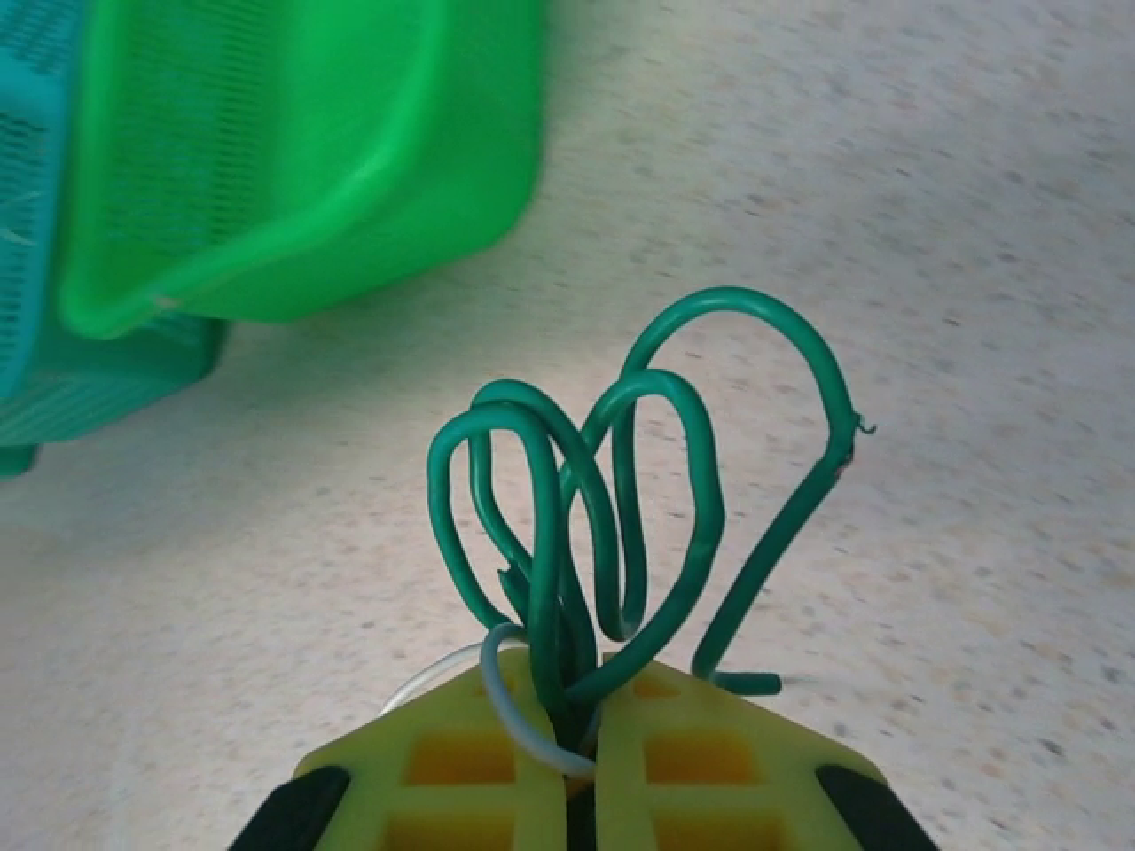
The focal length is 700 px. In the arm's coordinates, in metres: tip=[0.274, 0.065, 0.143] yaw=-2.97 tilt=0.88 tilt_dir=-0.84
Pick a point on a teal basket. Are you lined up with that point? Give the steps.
Teal basket: at (68, 385)
Going straight down, the gripper lands at: (831, 646)
Offset right in the picture ≈ -0.361 m
Offset up in the picture ≈ 0.130 m
Picture right, in the arm's axes = (cos(yaw), sin(yaw)) = (cos(-2.97), sin(-2.97)) = (-0.985, -0.171)
Picture up, in the arm's axes = (-sin(yaw), cos(yaw)) = (0.171, -0.985)
Move = offset right × picture right + offset up × picture up = -0.361 × (-0.985, -0.171) + 0.130 × (0.171, -0.985) = (0.378, -0.066) m
Target = tip + move = (0.274, 0.065) + (0.378, -0.066) = (0.652, -0.001) m
Length of the move = √(0.378² + (-0.066)²) = 0.384 m
Lined up (within 0.02 m)? 0.384 ≥ 0.02, so no
